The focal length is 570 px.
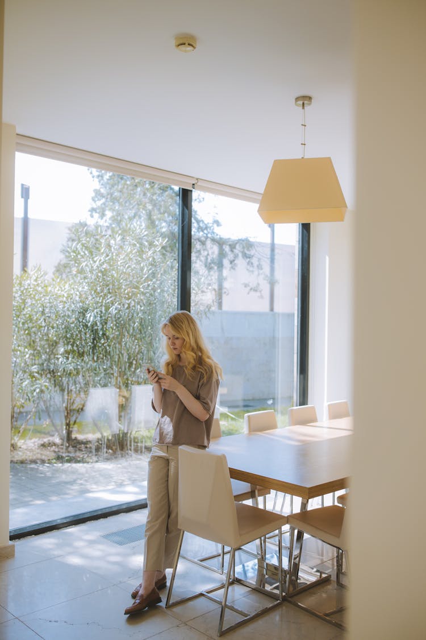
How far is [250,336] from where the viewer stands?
6062mm

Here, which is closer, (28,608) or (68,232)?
(28,608)

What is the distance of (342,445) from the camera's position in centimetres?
371

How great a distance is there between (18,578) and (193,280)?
292 cm

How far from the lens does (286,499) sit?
5.06 metres

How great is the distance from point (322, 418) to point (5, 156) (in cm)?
479

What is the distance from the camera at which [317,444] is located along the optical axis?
3.73m

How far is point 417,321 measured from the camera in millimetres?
833

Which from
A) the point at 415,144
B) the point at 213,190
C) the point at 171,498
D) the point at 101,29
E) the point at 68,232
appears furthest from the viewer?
the point at 213,190

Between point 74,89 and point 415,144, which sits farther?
point 74,89

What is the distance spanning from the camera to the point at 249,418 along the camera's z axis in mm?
4176

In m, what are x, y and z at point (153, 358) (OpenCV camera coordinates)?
(-0.52, 0.33, 4.97)

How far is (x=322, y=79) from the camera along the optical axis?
3148 millimetres

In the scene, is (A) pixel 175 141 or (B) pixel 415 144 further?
(A) pixel 175 141

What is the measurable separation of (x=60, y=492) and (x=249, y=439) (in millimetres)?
1597

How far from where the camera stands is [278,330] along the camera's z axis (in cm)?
648

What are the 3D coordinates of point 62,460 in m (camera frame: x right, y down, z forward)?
(-1.15, 1.07, 4.38)

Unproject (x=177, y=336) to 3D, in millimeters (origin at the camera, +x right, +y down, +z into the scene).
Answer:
(-198, 92, 3184)

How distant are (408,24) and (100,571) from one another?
11.2 ft

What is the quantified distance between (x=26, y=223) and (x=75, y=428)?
5.23 feet

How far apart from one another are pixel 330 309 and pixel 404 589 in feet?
19.4

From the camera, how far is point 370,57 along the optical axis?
88cm

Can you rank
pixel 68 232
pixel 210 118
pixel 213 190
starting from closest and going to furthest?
pixel 210 118 → pixel 68 232 → pixel 213 190
